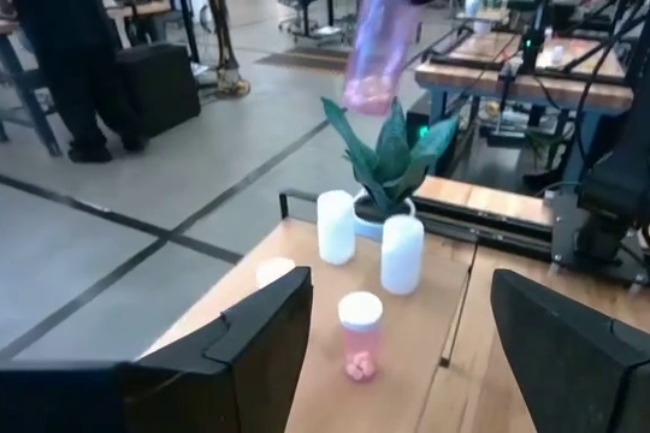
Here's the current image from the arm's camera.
| the pink medicine bottle located at 360,307 z distance from camera | 0.236 meters |
| the pink medicine bottle located at 360,307 grasp width | 0.022 meters |
